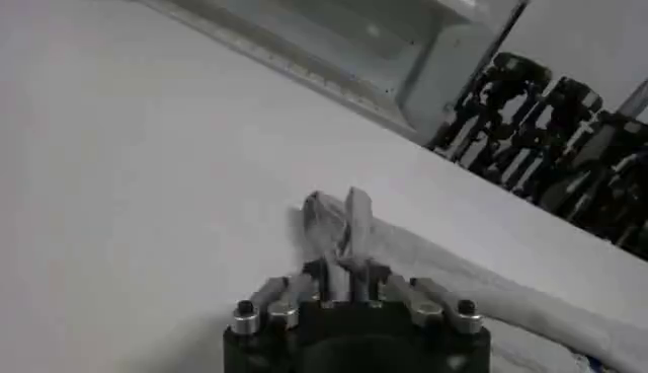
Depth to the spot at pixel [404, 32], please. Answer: The depth is 120.5 centimetres.
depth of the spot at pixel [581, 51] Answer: Around 150.1 centimetres.
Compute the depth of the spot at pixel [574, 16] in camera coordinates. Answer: The camera is 142.3 centimetres from the spot at pixel [574, 16].
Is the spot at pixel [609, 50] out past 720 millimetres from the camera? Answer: Yes.
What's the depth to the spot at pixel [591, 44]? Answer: It's roughly 148.9 centimetres from the lens.
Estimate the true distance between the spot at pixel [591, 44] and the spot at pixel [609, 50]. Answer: My estimate is 9.4 centimetres.
